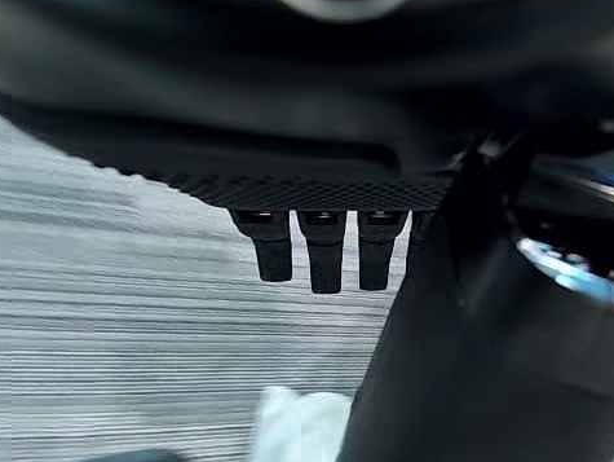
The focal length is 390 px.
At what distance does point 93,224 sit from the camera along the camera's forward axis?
0.571m

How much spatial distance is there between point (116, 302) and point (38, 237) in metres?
0.132

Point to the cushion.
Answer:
[297,457]

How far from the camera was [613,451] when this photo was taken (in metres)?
0.063

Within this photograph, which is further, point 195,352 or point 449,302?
point 195,352

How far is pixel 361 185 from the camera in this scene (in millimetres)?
81

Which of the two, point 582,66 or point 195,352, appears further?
point 195,352

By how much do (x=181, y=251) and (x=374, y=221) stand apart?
48.1 centimetres

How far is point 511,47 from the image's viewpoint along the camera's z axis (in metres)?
0.045

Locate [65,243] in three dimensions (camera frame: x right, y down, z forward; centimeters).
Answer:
(-30.8, 1.8, 55.6)

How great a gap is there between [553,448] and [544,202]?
0.041 m

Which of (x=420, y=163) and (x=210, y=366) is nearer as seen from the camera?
(x=420, y=163)

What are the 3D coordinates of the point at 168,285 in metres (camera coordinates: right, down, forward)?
(-0.181, 0.073, 0.549)

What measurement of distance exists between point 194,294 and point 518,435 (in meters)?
0.523

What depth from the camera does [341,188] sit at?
8.4 cm

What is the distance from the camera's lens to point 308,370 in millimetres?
519

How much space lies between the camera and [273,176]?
0.076m

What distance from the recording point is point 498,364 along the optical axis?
0.057 metres
